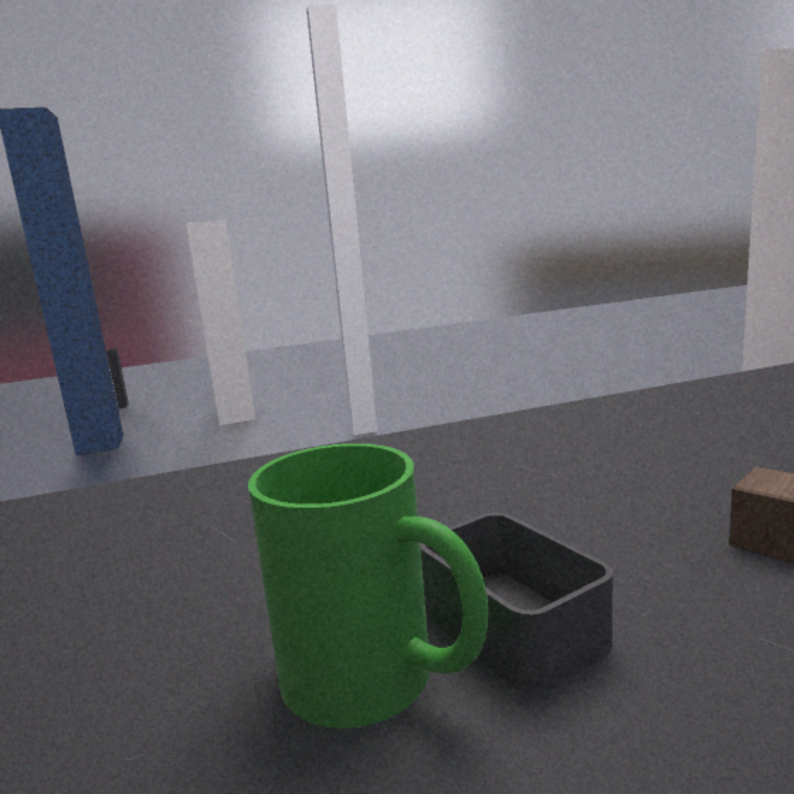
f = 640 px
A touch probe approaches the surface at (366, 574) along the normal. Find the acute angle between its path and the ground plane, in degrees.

0

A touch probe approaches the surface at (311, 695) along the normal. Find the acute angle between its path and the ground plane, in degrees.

0

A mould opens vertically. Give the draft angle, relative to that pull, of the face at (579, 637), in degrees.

0

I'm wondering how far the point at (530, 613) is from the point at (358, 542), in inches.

3.2

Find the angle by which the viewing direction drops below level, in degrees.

15

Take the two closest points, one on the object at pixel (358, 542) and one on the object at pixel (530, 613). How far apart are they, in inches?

0.6

